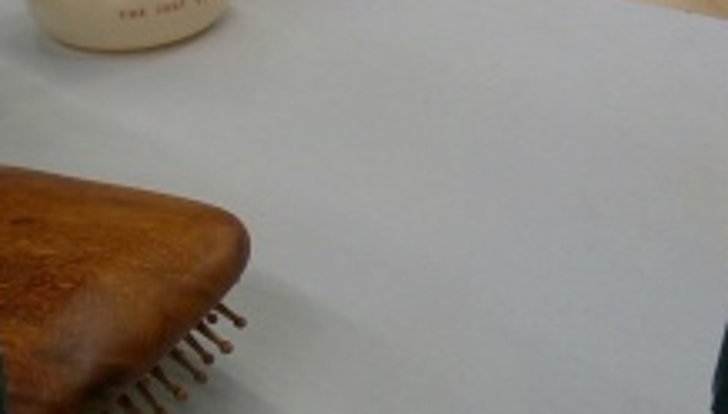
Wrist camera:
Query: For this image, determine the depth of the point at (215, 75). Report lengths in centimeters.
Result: 33.2 centimeters.
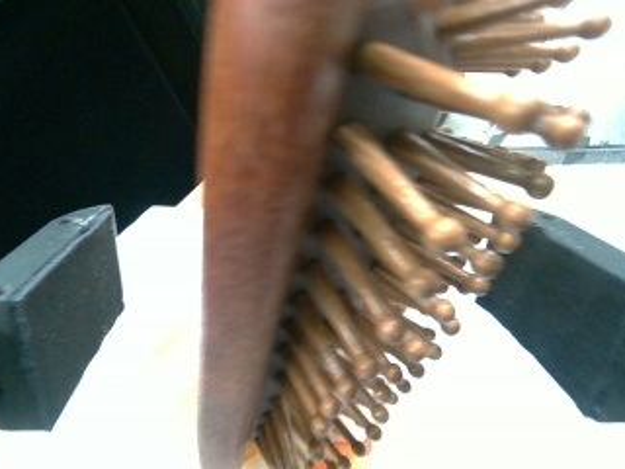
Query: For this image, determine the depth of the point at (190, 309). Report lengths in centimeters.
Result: 33.8 centimeters.
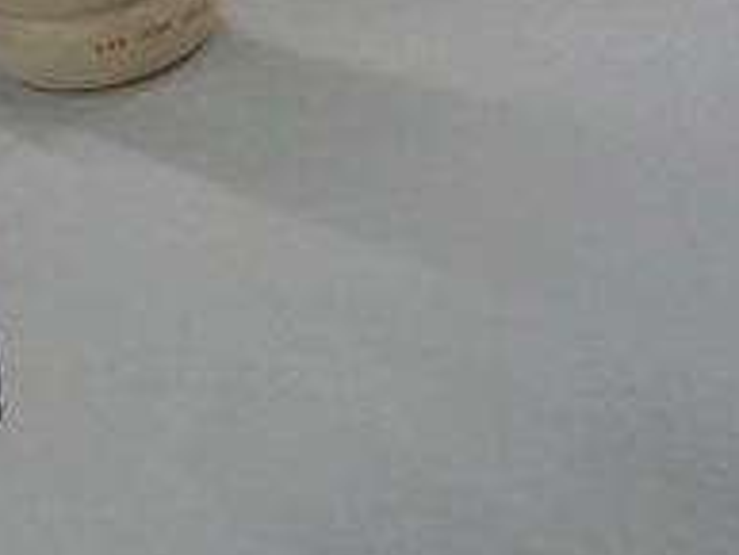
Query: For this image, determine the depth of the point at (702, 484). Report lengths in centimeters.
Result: 17.4 centimeters.
